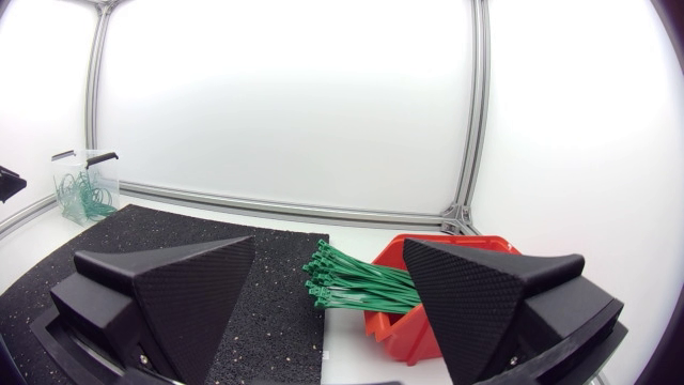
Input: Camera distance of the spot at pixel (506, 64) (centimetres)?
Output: ~43.3 centimetres
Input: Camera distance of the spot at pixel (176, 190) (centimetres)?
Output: ~64.5 centimetres
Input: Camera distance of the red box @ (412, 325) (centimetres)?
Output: ~21.1 centimetres
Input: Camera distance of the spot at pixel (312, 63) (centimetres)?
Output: ~56.9 centimetres
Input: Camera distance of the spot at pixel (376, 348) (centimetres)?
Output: ~26.4 centimetres
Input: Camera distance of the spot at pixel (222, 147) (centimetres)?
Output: ~63.0 centimetres
